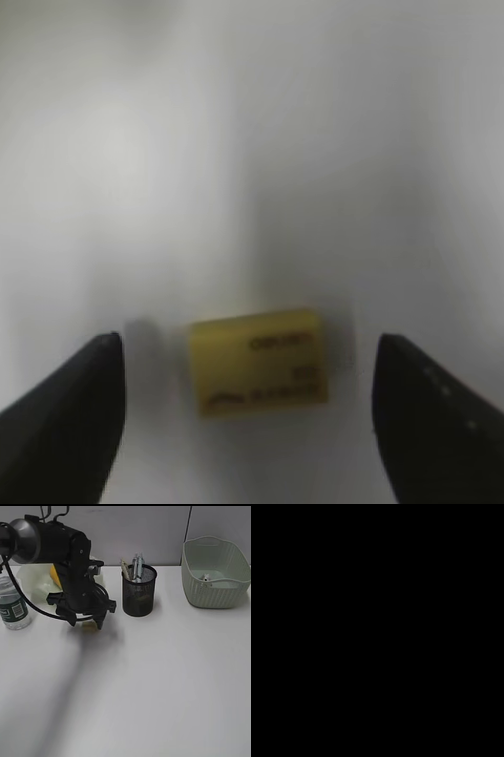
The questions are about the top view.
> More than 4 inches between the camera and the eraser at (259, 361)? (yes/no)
Yes
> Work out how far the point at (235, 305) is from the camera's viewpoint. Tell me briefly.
Approximately 5.2 inches.
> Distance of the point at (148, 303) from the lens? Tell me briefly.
5.2 inches or so.
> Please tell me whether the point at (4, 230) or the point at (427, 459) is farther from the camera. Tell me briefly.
The point at (4, 230), I'd say.
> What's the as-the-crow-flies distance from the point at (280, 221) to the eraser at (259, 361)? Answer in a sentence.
They're about 1.3 inches apart.
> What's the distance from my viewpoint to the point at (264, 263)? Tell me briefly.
5.1 inches from the camera.
